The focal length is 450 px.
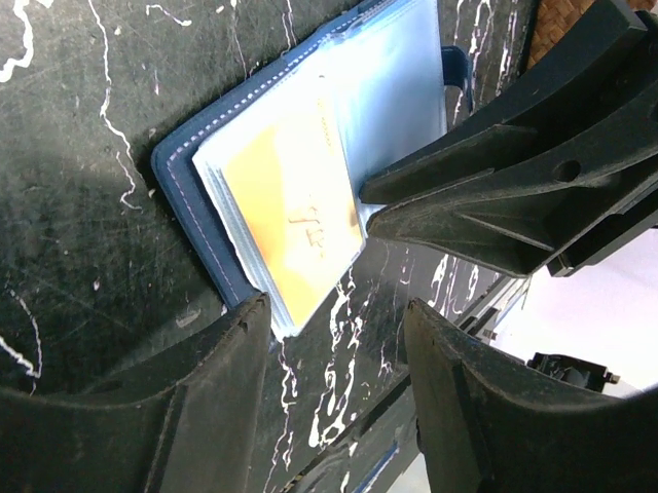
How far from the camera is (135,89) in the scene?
0.372 ft

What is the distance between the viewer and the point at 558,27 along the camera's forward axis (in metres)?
0.33

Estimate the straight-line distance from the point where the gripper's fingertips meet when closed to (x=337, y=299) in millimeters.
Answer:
84

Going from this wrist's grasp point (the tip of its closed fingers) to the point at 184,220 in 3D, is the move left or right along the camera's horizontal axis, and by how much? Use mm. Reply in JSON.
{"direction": "left", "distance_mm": 45}

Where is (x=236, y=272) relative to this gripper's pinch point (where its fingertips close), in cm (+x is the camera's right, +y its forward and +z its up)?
(-3.4, 0.6, 1.0)

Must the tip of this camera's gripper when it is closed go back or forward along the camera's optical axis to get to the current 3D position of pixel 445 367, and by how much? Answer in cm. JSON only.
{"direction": "back", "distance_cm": 6.2}

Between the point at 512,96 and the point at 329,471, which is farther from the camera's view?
the point at 329,471

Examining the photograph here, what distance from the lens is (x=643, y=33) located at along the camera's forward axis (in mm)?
155

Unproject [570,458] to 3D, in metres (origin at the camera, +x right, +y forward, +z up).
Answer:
(0.026, 0.046, -0.023)

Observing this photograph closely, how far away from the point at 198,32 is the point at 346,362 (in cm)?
19.7

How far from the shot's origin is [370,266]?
0.823 feet

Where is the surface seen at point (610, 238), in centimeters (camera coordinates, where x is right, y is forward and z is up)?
(11.7, 18.0, 0.3)

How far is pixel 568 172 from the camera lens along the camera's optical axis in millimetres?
156

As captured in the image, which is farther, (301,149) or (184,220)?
(301,149)

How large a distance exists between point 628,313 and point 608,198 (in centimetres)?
60.4

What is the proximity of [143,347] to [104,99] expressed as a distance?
0.247ft

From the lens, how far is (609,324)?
0.67 meters

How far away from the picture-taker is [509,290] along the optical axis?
622 millimetres

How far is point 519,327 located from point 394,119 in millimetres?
662

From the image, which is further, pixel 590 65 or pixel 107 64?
pixel 590 65

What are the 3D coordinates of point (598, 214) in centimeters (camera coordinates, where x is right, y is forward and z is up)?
(10.3, 16.5, 1.2)

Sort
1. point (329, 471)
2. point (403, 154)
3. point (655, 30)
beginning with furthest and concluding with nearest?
point (329, 471) > point (403, 154) > point (655, 30)

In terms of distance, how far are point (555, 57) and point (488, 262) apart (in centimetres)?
8.9

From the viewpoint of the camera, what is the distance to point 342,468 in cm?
32.6

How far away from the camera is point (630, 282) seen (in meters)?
0.63

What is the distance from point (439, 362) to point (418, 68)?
156 millimetres

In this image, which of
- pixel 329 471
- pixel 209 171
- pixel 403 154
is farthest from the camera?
pixel 329 471
